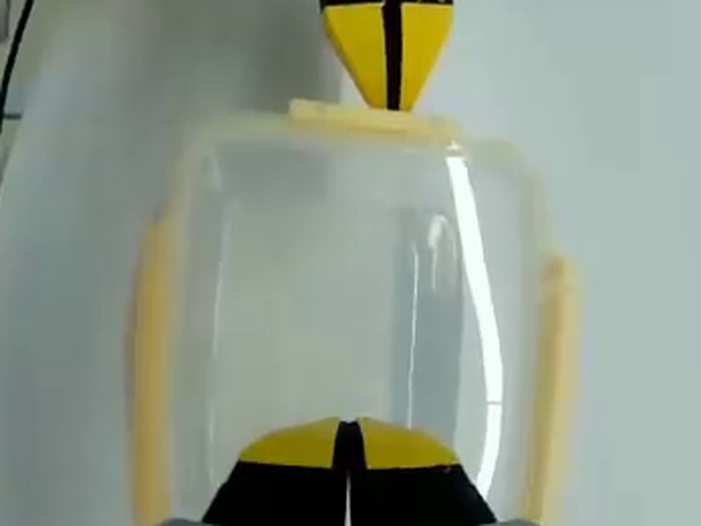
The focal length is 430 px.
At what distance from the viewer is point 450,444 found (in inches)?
8.06

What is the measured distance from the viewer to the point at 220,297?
0.659 feet

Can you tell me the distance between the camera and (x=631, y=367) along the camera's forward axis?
226 mm

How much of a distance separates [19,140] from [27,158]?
1.7 cm

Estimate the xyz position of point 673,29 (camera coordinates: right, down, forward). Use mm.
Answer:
(330, -230, 288)

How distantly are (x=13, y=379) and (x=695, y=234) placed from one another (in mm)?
470

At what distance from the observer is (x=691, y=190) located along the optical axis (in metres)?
0.256

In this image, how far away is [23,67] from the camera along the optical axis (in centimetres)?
20.2

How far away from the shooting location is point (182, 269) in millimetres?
200

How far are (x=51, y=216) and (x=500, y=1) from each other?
0.328 metres

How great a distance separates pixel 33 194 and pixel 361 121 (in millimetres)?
193

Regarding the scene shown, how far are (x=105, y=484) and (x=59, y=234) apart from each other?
0.138 metres

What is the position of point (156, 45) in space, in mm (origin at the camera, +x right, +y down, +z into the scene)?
(-119, -131, 215)

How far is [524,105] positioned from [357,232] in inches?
5.43

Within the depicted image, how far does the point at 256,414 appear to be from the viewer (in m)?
0.195

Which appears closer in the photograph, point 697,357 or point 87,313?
point 87,313

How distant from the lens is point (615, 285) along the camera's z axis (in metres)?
0.232

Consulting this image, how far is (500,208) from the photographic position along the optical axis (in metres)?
0.227

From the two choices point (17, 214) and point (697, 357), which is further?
point (697, 357)

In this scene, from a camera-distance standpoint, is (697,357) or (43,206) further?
(697,357)

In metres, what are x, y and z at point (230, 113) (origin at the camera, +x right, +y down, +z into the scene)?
(-0.065, -0.080, 0.215)
